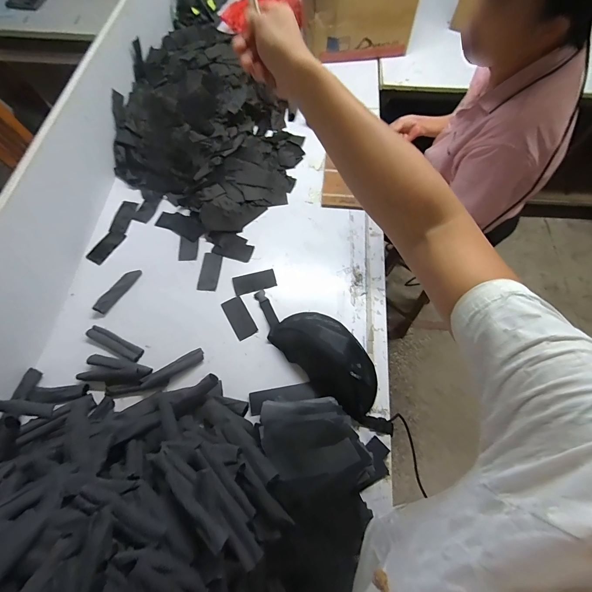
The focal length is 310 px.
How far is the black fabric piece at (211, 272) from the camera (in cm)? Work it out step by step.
Edges: (214, 253), (206, 291)
Real size ≈ 11.1 cm
Apparent size = sqrt((214 - 206)^2 + (291 - 253)^2) = 39 px
Depth = focal length * real size / apparent size = 310 * 11.1 / 39 = 88.2 cm
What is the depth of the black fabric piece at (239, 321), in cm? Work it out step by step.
Edges: (229, 299), (249, 337)
Real size ≈ 11.3 cm
Apparent size = sqrt((249 - 229)^2 + (337 - 299)^2) = 43 px
Depth = focal length * real size / apparent size = 310 * 11.3 / 43 = 81.5 cm
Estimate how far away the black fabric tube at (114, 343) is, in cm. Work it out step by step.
Edges: (88, 329), (140, 358)
Real size ≈ 15.1 cm
Apparent size = sqrt((140 - 88)^2 + (358 - 329)^2) = 60 px
Depth = focal length * real size / apparent size = 310 * 15.1 / 60 = 78.0 cm
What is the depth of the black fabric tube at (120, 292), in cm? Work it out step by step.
Edges: (138, 270), (97, 312)
Real size ≈ 16.0 cm
Apparent size = sqrt((138 - 97)^2 + (312 - 270)^2) = 59 px
Depth = focal length * real size / apparent size = 310 * 16.0 / 59 = 84.1 cm
